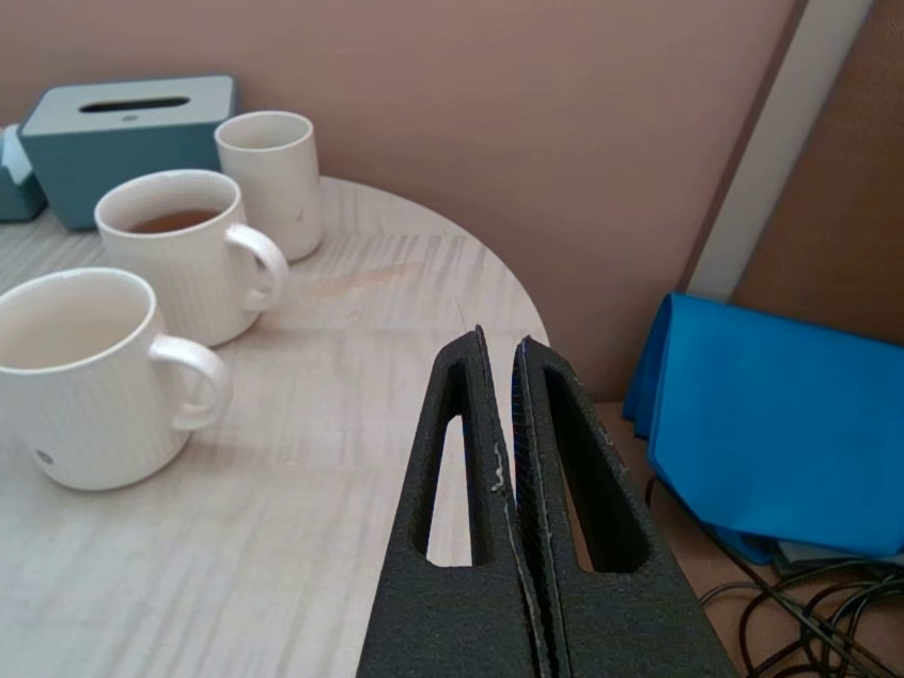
**Question:** Any idea how wide the cup is (centimeters)? Answer in a sentence.
**Answer:** To fit around the cup, the fingers should spread 9.5 cm.

